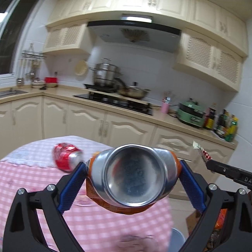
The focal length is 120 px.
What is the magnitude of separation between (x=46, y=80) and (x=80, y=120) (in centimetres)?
108.9

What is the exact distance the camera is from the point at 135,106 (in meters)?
1.122

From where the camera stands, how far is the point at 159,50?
3.877 feet

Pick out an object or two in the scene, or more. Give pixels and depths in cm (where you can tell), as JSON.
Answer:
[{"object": "crushed orange can", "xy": [132, 174], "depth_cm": 9.2}, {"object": "crushed red can", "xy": [65, 157], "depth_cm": 31.4}, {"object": "round table", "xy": [23, 180]}, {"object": "cardboard box", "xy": [194, 223], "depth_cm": 62.6}]

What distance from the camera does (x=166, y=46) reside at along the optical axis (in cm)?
103.4

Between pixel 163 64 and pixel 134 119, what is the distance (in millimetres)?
829

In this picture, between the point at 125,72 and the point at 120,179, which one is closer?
the point at 120,179

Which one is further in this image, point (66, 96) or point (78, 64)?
point (78, 64)

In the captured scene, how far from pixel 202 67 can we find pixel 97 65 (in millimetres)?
1043

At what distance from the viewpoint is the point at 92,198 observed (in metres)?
0.103

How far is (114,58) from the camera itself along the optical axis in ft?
4.362

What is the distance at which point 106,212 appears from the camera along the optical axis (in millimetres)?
226

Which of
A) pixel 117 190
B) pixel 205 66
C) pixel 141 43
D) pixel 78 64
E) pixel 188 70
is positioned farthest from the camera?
pixel 78 64

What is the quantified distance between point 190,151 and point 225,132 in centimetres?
41.9

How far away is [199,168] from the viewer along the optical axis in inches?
34.80

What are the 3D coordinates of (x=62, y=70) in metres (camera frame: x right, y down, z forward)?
(-1.005, -0.874, 1.534)

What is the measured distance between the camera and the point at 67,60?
1.470 metres

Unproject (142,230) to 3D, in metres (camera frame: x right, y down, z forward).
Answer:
(0.035, 0.235, 0.190)
